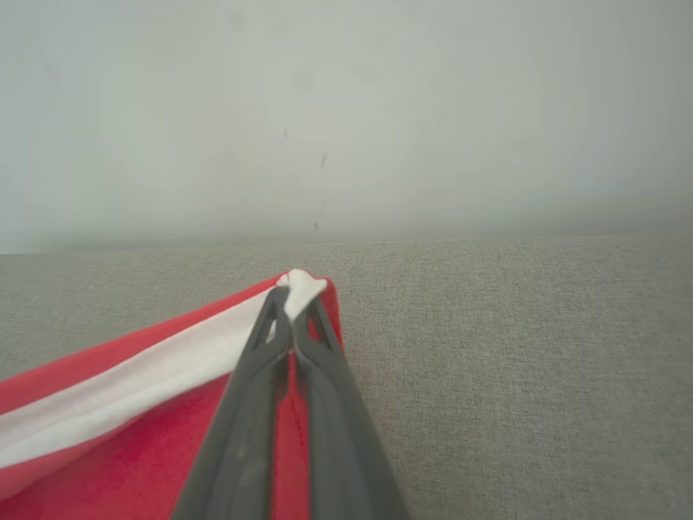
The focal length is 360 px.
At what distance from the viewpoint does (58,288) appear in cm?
28.0

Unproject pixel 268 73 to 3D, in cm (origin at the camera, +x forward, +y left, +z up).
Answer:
(33.3, 7.2, 17.1)

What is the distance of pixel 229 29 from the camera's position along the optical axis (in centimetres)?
31.1

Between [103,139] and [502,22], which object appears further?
[103,139]

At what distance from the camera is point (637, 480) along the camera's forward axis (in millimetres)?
144

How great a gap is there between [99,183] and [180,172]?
0.405 ft

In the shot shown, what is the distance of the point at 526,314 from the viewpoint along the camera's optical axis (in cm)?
21.3

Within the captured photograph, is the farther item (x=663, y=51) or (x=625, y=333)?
(x=663, y=51)

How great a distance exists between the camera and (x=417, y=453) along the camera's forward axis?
160 mm

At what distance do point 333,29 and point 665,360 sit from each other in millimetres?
316

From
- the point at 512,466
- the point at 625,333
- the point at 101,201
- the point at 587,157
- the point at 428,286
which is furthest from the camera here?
the point at 101,201

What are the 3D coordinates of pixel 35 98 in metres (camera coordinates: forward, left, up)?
(0.363, 0.344, 0.182)

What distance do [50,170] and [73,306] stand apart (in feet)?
0.922

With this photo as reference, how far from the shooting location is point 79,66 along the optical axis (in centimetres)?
33.8

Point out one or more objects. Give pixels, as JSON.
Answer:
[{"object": "garment", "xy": [80, 419]}]

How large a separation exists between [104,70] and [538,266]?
0.425 metres

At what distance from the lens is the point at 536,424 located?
0.165 m

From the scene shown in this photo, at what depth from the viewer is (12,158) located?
416 millimetres
